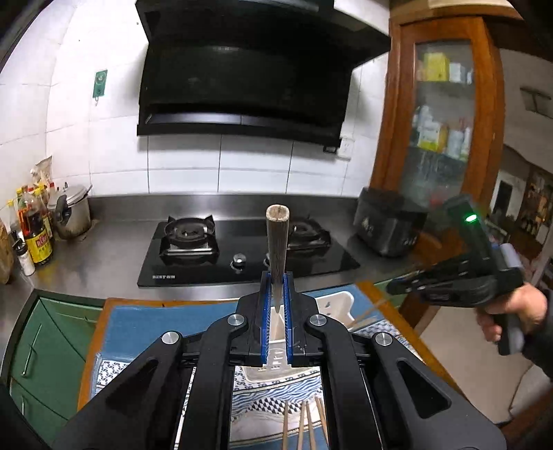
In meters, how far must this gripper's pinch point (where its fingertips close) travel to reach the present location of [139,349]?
0.396

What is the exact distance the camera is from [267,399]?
0.270m

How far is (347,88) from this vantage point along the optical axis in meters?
0.801

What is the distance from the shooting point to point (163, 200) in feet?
2.772

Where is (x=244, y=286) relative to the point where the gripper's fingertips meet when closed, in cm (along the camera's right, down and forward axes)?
(-9.6, 14.0, 44.8)

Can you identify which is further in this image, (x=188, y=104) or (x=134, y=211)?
(x=134, y=211)

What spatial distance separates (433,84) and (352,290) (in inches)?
42.33

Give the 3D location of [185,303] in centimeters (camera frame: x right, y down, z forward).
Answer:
(-23.1, 19.6, 46.4)

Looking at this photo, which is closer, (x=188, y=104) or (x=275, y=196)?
(x=188, y=104)

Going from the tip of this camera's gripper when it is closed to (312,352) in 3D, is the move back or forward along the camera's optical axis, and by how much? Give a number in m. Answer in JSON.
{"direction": "back", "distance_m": 0.065}

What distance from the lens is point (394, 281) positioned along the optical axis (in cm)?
24.0

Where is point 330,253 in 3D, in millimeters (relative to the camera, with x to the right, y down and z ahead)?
(199, 115, 798)

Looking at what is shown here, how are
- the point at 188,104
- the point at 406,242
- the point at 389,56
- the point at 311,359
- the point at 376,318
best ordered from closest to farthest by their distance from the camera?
the point at 311,359, the point at 376,318, the point at 188,104, the point at 406,242, the point at 389,56

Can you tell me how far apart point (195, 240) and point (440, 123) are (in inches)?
47.23

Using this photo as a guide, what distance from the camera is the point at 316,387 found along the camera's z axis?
0.299 meters

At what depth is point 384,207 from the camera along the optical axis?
0.752 metres

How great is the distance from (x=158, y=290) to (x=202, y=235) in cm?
26.3

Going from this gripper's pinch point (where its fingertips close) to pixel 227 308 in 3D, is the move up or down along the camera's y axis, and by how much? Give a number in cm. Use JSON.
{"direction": "down", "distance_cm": 16.7}

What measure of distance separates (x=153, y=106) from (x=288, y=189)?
2.411 ft

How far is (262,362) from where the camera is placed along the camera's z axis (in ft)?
0.216

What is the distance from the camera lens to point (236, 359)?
6.5 cm

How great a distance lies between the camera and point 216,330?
0.233ft

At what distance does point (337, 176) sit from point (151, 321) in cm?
104.4

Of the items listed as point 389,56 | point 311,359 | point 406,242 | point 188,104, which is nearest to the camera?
point 311,359

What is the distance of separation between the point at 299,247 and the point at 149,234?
0.602 m

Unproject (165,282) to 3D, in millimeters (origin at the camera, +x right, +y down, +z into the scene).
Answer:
(-318, 166, 525)
